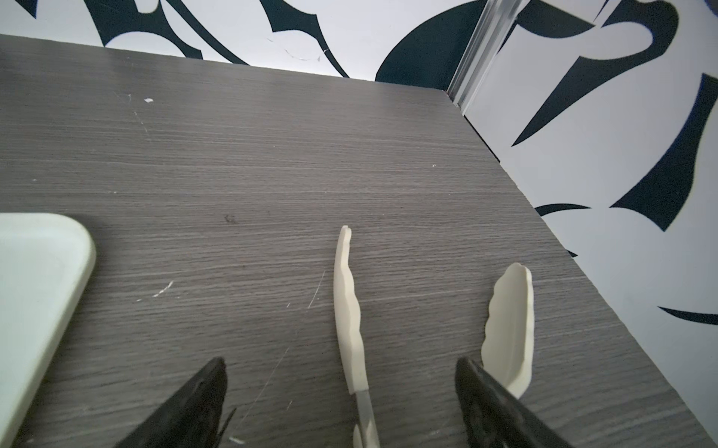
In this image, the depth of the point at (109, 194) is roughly 0.18 meters.
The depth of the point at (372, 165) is 0.26 meters.
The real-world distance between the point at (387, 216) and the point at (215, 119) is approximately 0.20 meters.
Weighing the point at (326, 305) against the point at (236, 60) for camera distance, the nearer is the point at (326, 305).
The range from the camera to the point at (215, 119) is 0.26 meters.
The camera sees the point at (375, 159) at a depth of 0.27 meters.
